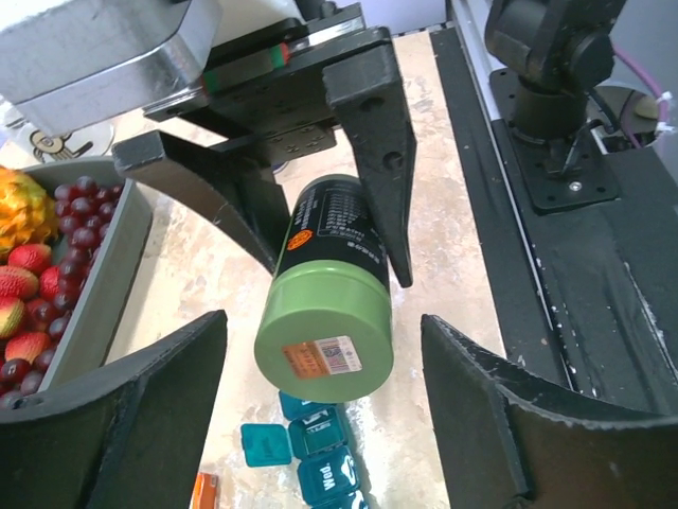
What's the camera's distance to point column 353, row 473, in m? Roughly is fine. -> 0.27 m
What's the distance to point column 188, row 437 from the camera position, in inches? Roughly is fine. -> 4 in
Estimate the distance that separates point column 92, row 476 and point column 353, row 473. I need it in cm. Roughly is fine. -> 23 cm
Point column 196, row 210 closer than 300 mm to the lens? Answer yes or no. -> Yes
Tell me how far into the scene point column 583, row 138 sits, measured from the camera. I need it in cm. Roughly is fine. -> 37 cm
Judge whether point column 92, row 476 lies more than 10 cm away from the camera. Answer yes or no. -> No
